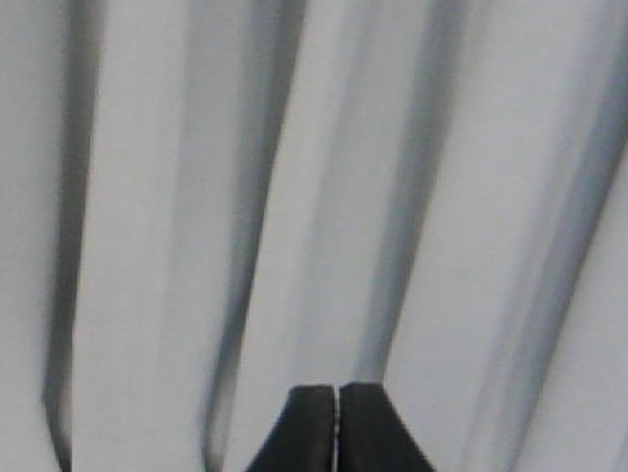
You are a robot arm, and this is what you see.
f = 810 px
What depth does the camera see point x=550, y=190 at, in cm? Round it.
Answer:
56
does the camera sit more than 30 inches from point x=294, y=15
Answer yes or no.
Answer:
No
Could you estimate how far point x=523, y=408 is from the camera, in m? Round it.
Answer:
0.66
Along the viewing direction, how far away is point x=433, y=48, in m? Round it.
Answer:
0.54
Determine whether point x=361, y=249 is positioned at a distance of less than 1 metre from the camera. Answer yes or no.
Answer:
Yes
